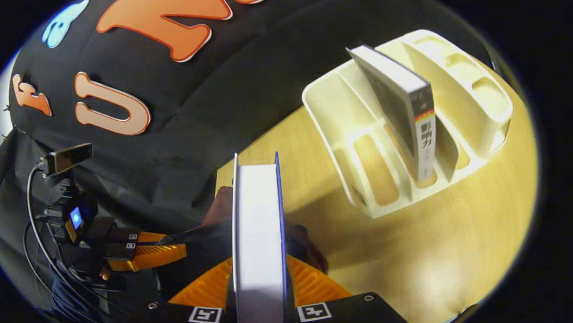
Between point (x=250, y=297) and point (x=401, y=141), the one closer to the camera is point (x=250, y=297).
The direct distance between point (x=246, y=55) and point (x=401, y=141) works out to 391 millimeters.
The distance of point (x=197, y=182) from point (x=250, y=297) is about 734 millimeters.
Measured from the camera, point (x=348, y=224) is 350 millimeters away.
The estimated depth of point (x=288, y=289) from the camera is 86 millimeters.
Out of point (x=197, y=182) and point (x=246, y=55), the one further from the camera is point (x=197, y=182).
